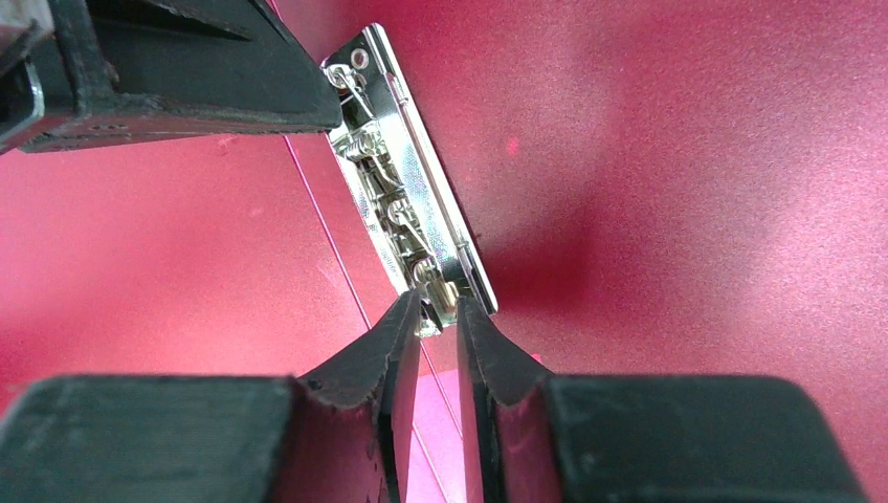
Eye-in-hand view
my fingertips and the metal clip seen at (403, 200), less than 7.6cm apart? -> Yes.
